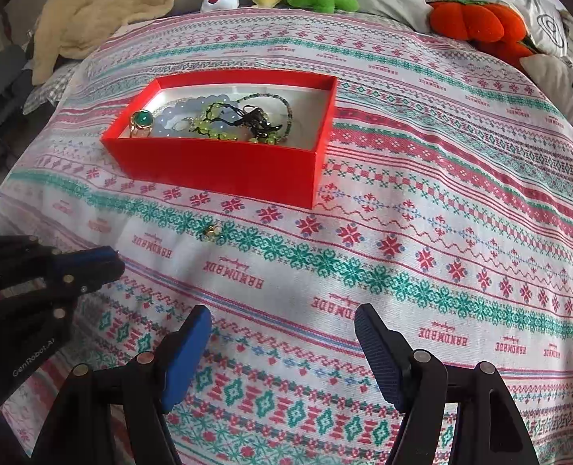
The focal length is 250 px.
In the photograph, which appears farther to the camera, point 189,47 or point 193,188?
point 189,47

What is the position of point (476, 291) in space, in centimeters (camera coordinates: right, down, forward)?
(13.6, 4.0, 13.4)

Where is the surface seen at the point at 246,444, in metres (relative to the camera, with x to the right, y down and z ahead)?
(-0.021, 0.113, 0.093)

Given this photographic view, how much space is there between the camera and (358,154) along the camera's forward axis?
19.3 cm

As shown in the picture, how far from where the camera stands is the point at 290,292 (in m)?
0.142

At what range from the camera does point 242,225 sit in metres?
0.165

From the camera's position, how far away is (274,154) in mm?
131

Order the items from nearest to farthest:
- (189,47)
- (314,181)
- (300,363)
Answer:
(300,363)
(314,181)
(189,47)

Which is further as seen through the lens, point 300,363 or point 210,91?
point 210,91

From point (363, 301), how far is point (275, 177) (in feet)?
0.304

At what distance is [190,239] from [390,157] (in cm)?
17.1

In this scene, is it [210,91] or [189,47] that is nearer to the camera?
[210,91]

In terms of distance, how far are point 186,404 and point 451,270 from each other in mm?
190

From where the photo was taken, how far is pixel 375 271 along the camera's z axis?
0.146 meters

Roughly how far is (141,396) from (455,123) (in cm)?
34.6

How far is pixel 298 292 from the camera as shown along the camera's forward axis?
0.465ft

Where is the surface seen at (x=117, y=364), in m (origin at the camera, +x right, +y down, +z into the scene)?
(-0.112, 0.086, 0.116)

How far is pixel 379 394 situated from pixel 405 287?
0.068m

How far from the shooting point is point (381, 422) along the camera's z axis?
0.336 ft

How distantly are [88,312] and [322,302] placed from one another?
17.3 centimetres

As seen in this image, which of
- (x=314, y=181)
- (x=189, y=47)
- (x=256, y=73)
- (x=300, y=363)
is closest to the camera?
(x=300, y=363)

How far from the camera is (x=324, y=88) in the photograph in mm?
169

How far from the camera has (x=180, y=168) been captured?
0.541 feet
